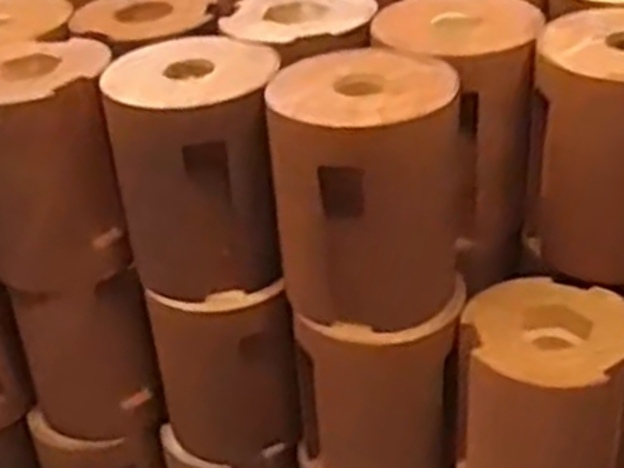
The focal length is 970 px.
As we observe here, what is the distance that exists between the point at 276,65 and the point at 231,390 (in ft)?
0.52

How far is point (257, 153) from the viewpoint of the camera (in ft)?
1.35

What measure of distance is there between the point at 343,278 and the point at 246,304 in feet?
0.19

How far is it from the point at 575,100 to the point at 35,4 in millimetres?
294

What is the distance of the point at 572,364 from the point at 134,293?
8.48 inches

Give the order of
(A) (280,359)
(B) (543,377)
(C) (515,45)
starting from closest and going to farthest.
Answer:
(B) (543,377) → (C) (515,45) → (A) (280,359)

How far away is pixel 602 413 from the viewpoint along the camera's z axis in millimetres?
402

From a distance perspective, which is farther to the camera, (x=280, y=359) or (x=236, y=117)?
(x=280, y=359)

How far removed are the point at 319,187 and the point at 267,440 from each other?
16.8cm

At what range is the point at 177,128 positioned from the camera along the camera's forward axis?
40.2cm

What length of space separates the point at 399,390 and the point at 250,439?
3.81 inches

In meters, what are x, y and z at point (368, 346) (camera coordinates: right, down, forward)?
(0.025, 0.050, 0.427)

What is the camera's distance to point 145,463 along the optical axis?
52.8cm

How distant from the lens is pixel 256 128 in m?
0.41

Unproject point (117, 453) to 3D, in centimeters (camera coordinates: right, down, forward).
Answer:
(-10.5, 11.8, 51.6)

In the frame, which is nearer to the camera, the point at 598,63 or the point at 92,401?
the point at 598,63

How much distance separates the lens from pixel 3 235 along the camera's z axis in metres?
0.46

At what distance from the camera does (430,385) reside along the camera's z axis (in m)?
0.44

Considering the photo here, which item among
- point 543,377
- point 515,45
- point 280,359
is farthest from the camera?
point 280,359

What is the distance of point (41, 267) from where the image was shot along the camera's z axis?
0.47 metres

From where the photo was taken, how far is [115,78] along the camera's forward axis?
0.42 metres

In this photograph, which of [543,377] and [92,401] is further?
[92,401]

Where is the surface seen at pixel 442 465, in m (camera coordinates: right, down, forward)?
(0.062, 0.111, 0.463)
